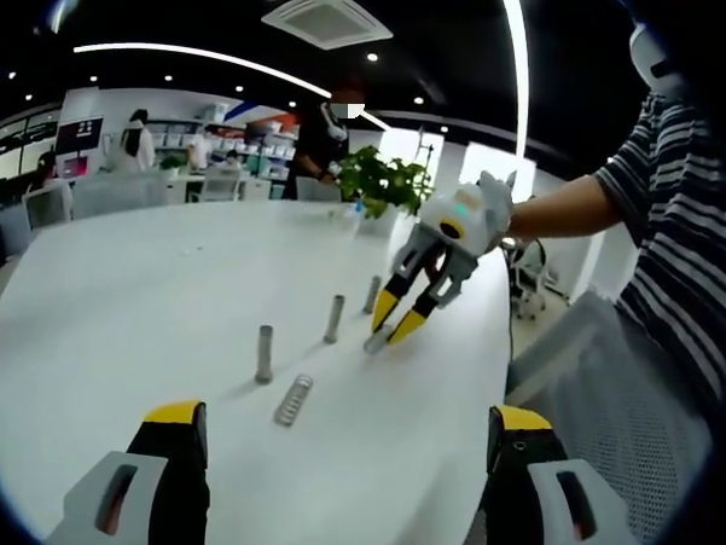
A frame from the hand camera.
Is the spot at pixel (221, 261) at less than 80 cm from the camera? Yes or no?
Yes.
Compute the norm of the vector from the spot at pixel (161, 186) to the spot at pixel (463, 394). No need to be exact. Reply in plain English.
128 cm or so.
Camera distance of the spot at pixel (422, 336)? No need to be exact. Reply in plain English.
Approximately 35 cm.
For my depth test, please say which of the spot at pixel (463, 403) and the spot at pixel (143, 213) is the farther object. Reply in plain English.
That would be the spot at pixel (143, 213).
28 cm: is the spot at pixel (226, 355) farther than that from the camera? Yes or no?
No.
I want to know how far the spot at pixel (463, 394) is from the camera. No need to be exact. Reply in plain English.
Somewhere near 25 cm.
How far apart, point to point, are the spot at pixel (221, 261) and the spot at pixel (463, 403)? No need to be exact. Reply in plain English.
It's about 45 cm.
